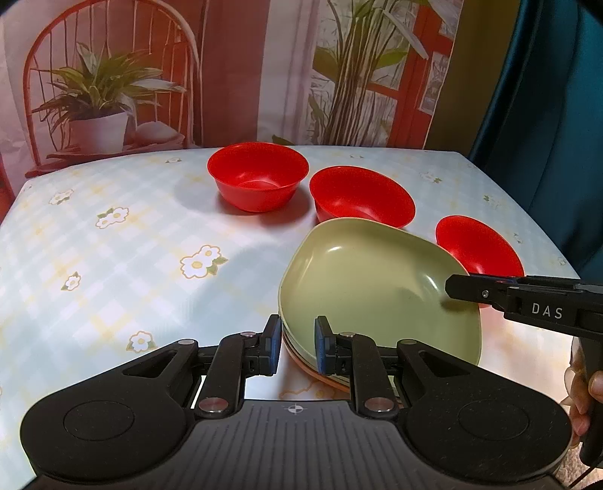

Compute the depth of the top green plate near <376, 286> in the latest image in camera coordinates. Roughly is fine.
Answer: 8 inches
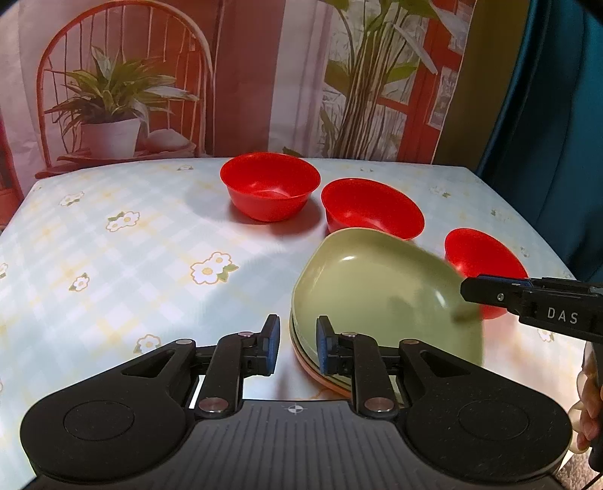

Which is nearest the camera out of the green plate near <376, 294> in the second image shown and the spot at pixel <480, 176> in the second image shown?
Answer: the green plate near <376, 294> in the second image shown
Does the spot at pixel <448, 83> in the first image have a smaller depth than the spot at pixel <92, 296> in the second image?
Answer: nope
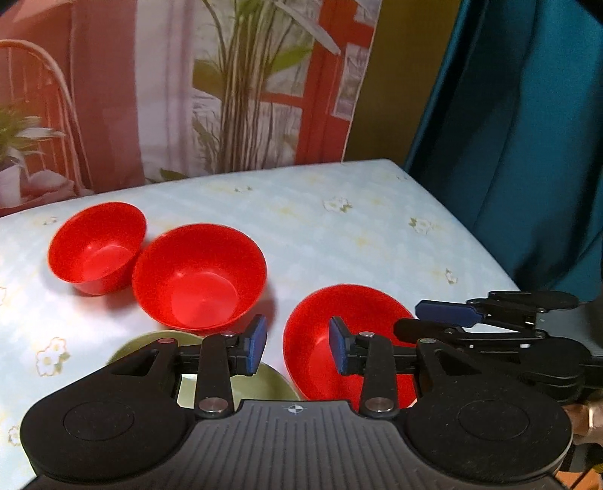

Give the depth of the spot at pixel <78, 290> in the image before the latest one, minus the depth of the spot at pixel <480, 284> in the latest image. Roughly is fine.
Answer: -5 inches
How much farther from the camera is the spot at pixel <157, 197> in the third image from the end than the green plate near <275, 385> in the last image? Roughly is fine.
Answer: 6 inches
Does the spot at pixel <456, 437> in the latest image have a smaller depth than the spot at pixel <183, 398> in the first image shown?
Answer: yep
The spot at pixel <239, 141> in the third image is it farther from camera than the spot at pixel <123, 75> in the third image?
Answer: yep
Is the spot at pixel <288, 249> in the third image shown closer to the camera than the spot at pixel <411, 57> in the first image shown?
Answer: yep
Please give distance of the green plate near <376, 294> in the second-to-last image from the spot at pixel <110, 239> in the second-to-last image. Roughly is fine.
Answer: 11 inches
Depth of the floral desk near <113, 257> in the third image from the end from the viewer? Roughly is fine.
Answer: 10 inches
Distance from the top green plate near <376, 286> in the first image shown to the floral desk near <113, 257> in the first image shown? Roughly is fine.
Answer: 10 inches
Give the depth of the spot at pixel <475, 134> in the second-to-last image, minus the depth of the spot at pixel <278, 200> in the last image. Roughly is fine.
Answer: 9 inches
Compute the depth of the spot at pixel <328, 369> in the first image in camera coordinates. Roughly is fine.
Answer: 4 inches
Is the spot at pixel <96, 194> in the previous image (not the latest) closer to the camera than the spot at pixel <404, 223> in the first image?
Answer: nope
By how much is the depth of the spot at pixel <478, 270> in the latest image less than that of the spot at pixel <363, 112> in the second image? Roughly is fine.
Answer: 6 inches
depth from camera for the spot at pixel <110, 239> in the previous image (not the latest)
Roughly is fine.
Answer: 11 inches
